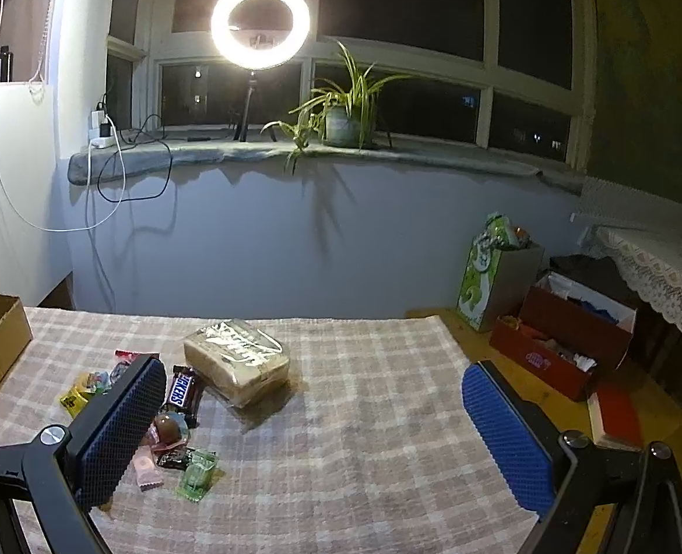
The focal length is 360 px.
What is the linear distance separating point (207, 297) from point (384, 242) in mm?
491

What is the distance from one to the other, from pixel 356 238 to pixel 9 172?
852 millimetres

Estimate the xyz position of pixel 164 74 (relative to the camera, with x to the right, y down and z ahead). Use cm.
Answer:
(-76.7, -89.6, 126.5)

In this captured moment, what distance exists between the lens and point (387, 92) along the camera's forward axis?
147.6 cm

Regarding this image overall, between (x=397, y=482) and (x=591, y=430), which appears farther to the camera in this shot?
(x=591, y=430)

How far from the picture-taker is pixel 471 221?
0.944 meters

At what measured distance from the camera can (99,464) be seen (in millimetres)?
61

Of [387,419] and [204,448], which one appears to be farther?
[387,419]

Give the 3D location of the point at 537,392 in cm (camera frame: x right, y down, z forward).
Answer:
(46.5, 27.4, 72.6)

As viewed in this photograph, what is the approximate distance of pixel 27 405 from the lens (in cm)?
26.7

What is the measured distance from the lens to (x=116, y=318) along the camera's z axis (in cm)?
44.9

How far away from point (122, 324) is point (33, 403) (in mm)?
186

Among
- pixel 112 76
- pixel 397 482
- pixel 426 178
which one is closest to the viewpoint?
pixel 397 482

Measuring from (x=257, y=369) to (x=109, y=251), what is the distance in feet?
2.373

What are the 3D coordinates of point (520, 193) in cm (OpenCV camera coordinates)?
(52.6, -23.4, 93.5)

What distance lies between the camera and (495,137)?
1635mm

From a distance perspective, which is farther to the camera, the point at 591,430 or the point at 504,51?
the point at 504,51

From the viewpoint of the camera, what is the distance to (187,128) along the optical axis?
1.395 metres

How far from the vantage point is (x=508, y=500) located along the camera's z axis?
25.6 cm

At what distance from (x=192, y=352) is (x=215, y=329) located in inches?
1.69

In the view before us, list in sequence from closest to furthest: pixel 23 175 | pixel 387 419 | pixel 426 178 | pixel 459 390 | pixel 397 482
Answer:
pixel 397 482
pixel 387 419
pixel 459 390
pixel 23 175
pixel 426 178

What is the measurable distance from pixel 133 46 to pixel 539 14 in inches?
79.50

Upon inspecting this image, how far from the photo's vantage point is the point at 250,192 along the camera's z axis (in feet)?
2.675
